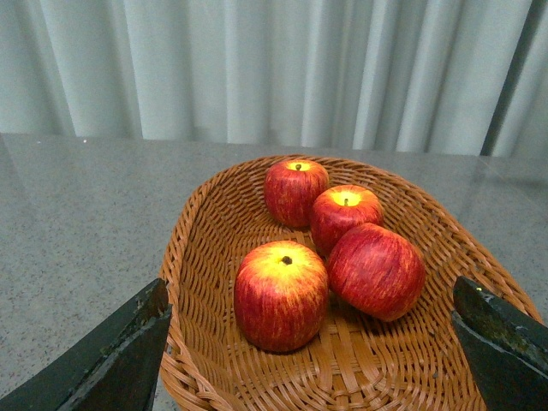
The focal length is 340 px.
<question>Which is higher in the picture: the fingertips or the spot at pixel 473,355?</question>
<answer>the fingertips</answer>
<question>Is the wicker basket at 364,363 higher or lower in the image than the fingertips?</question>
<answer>lower</answer>
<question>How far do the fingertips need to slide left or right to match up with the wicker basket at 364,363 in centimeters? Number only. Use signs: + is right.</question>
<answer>5.2</answer>
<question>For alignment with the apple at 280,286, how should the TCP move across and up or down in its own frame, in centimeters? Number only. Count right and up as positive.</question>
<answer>[-0.6, -8.4]</answer>
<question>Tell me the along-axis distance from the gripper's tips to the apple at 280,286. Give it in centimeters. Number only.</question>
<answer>8.6</answer>
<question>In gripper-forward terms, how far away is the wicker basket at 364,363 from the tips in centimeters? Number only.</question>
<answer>7.1</answer>
